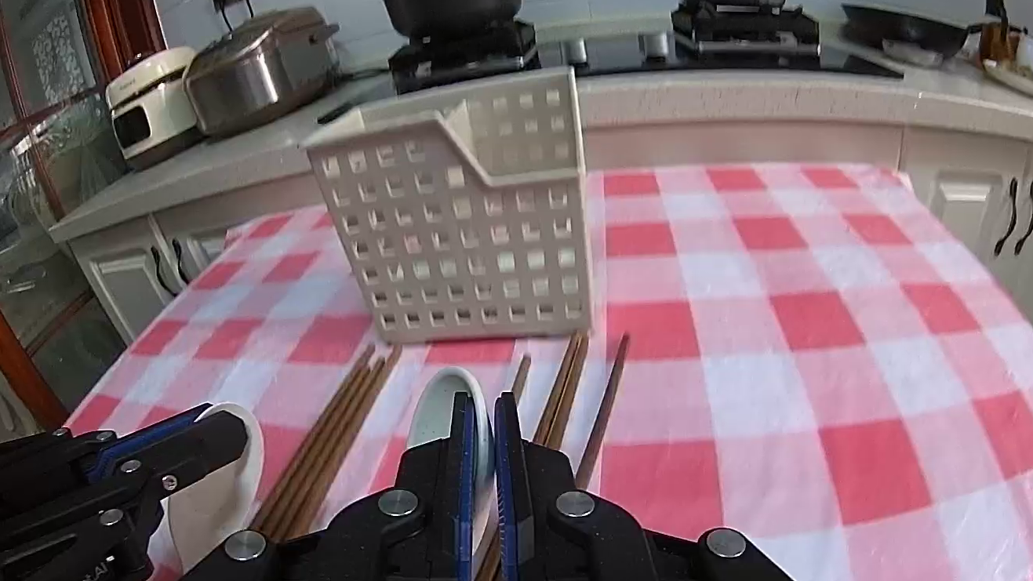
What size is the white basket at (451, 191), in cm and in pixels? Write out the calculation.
Real span ≈ 16.3 cm
Opposite edges: (437, 89), (465, 337)
Span in pixels = √((465 - 437)² + (337 - 89)²) = 250 px
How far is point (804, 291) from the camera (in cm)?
27.8
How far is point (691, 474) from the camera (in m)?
0.20
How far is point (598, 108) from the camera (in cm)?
46.0
